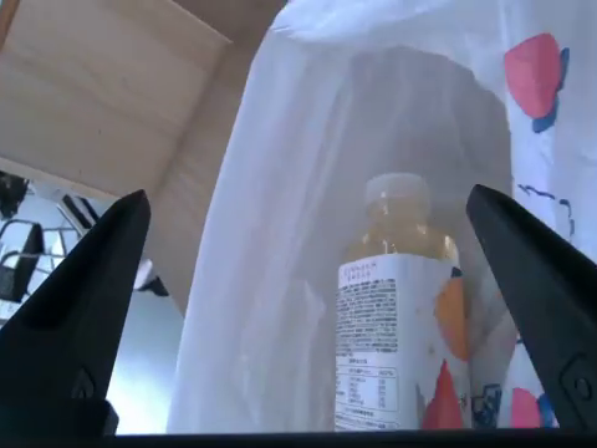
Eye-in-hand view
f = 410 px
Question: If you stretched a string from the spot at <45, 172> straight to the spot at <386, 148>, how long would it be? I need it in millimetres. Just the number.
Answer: 472

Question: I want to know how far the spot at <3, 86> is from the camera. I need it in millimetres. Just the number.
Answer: 463

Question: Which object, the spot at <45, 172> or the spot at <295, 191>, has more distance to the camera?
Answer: spot at <45, 172>

